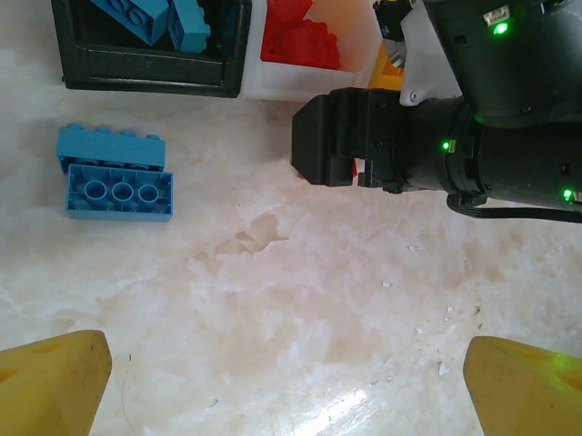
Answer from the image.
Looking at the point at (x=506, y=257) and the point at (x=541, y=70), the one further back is the point at (x=506, y=257).
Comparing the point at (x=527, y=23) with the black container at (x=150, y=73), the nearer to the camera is the point at (x=527, y=23).
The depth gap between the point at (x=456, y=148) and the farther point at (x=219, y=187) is 10.0 cm.
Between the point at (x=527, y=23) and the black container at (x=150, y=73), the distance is 22.0 cm.
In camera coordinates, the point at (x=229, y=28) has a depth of 26.1 cm.
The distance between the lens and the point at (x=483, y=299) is 38.0 cm.
